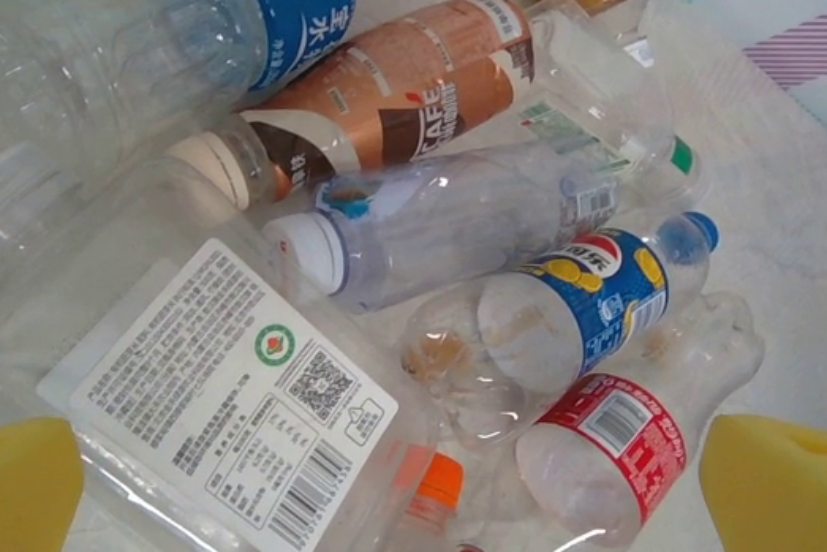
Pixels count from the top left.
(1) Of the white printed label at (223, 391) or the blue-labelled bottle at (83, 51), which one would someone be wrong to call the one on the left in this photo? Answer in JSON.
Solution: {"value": "the white printed label"}
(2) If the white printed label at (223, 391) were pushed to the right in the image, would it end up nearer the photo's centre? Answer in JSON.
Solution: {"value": "yes"}
